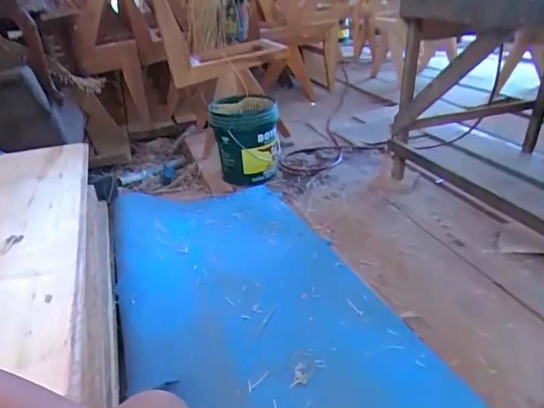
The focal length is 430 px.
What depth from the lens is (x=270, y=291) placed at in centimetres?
126.7

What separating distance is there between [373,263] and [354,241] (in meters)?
0.23

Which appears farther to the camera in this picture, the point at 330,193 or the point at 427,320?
the point at 330,193

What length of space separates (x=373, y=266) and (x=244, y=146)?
762 millimetres

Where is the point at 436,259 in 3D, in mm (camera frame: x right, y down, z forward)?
(526, 178, 1423)

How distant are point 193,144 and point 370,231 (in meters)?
1.16

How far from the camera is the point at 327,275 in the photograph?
1.32 metres

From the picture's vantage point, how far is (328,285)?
4.219 feet

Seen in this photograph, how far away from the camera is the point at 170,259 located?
4.371ft

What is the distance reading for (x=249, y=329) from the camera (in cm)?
112.7

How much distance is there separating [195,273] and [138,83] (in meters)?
1.29

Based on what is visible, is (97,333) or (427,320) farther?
(427,320)

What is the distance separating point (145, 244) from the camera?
4.509ft

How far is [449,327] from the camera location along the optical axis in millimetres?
1127

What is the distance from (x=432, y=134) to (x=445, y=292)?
48.53 inches

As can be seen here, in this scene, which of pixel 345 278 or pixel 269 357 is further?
pixel 345 278

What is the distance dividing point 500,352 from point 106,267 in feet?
3.30

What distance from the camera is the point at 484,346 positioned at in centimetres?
105.8

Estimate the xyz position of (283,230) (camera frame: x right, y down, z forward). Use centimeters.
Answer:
(4.1, 9.5, 154.7)

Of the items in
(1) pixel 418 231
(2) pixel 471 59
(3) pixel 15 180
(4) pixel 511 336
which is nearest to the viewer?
(4) pixel 511 336

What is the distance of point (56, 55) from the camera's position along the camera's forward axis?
2.00m

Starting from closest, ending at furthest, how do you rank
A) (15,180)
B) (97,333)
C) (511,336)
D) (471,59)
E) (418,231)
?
(97,333) → (511,336) → (15,180) → (471,59) → (418,231)

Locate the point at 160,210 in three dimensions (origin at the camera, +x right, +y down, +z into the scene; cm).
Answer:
(-45.0, 2.8, 170.6)
